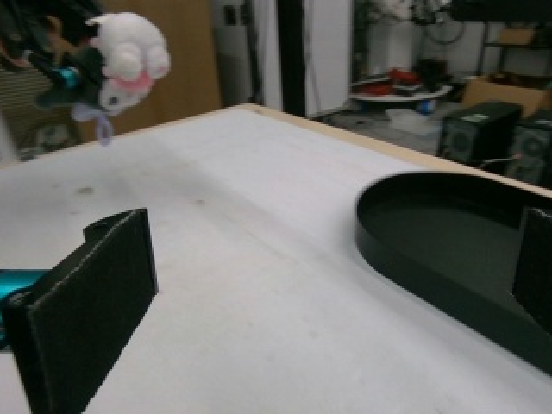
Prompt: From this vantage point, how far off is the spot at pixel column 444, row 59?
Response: Maybe 3.11 metres.

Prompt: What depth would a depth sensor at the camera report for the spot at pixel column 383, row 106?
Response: The spot at pixel column 383, row 106 sits about 2.94 metres away.

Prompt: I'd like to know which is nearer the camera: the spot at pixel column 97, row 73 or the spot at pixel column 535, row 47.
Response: The spot at pixel column 97, row 73 is closest.

